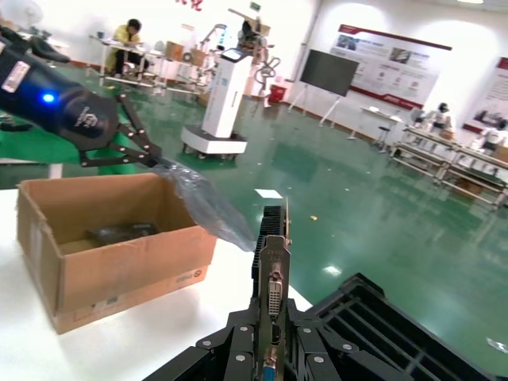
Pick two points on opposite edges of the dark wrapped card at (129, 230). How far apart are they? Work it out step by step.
Actual size ≈ 14.1 cm
Endpoints: (93, 239), (152, 225)
Size in the image = sqrt((152 - 93)^2 + (239 - 225)^2) = 61 px
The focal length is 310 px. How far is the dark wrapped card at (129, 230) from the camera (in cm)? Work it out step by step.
Depth = focal length * actual size / size in the image = 310 * 14.1 / 61 = 71.7 cm
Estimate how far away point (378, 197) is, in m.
4.03
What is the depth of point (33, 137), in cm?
128.7
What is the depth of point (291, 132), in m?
5.94
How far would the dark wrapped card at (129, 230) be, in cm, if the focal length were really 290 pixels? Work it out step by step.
Depth = focal length * actual size / size in the image = 290 * 14.1 / 61 = 67.0 cm
